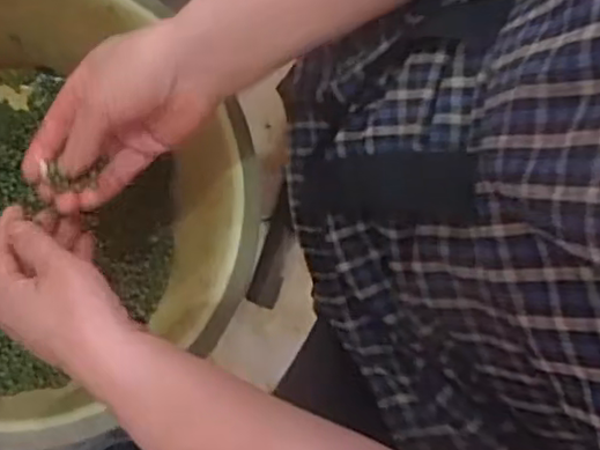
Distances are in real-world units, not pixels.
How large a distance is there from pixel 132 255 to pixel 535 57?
0.42 meters

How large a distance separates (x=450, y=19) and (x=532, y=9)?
90 millimetres

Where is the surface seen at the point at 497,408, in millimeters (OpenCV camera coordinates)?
(99, 96, 437)

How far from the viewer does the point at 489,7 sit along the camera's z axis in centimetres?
40.2

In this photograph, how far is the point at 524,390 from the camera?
0.41 meters

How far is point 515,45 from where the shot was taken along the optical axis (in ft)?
1.10

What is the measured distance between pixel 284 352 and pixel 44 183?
1.706 feet

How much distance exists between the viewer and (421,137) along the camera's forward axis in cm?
40.8

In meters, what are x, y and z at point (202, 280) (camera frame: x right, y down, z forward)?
(-0.079, 0.043, 0.579)

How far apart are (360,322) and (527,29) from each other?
206 millimetres

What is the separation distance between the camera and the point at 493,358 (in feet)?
1.34

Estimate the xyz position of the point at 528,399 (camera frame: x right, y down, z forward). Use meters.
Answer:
(0.107, 0.084, 0.408)

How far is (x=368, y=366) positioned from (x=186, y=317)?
178mm

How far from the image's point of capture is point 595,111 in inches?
10.74

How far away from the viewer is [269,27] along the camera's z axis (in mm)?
394

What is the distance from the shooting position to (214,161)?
60.2cm

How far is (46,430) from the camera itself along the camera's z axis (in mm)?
489

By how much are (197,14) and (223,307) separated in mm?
237
